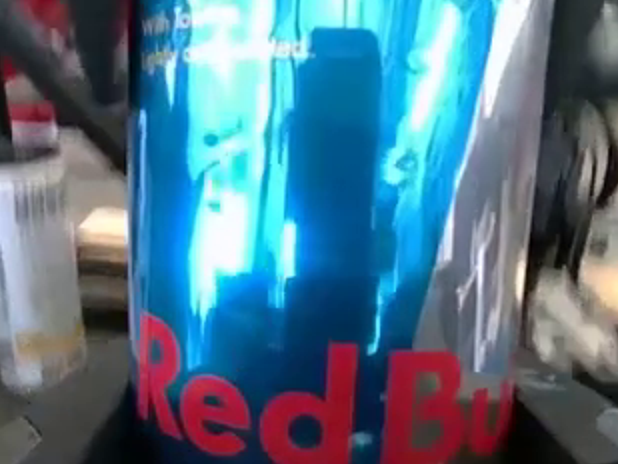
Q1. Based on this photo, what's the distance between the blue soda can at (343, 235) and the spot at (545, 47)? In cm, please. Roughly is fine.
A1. 3 centimetres

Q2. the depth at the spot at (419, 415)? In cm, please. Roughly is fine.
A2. 7 centimetres

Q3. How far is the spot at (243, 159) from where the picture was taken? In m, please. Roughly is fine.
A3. 0.07 metres

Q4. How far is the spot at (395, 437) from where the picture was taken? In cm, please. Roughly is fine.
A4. 7 centimetres

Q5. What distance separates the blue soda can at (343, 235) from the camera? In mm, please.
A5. 71 millimetres

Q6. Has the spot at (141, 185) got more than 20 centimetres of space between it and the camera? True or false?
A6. False

